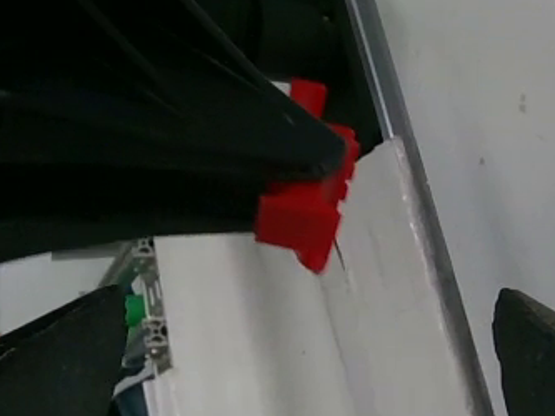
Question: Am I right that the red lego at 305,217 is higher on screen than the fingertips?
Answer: Yes.

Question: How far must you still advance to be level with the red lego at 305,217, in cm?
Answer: Close to 1.8 cm.

